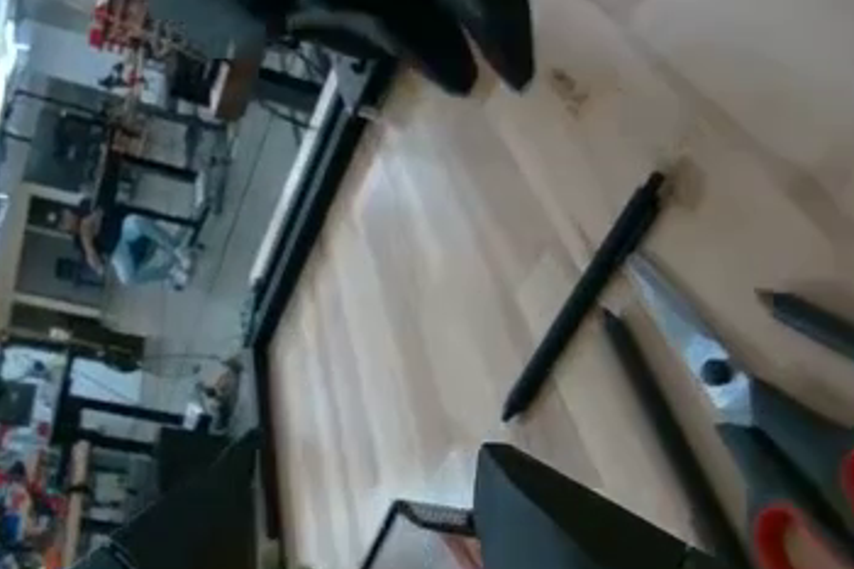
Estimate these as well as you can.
Fingertips: closer than 40 centimeters to the scissors? Reply YES or NO.
YES
